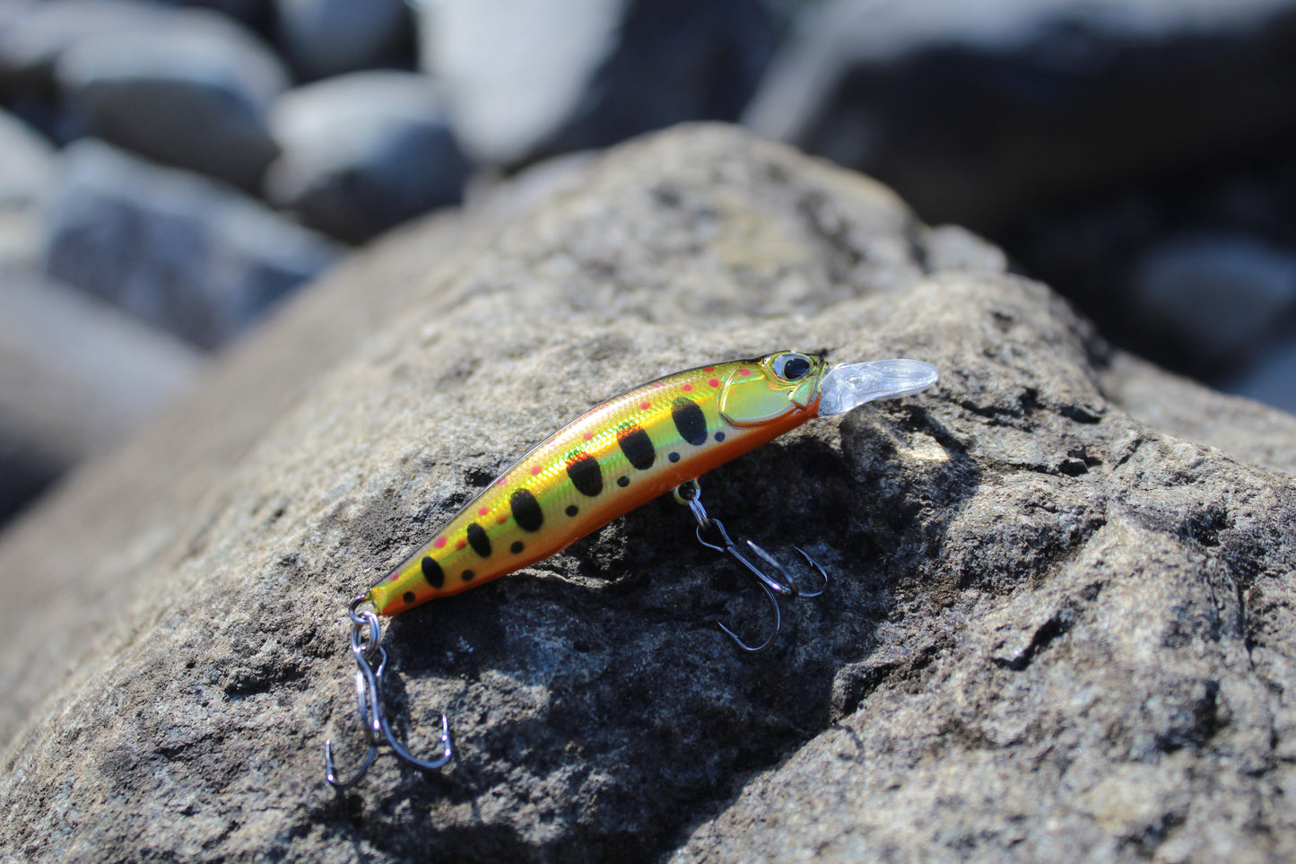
How far does the treble hook located at (376, 703) lie from the point of view of this shot?
[a] 1 in
[b] 3 in
[c] 6 in
[d] 2 in

c

How long is the fishing lure located at (609, 491) in actual size?
[a] 4 in
[b] 7 in

a

For this image, determine the depth of the clear plastic lip. In inches, please. Round it.

7 in

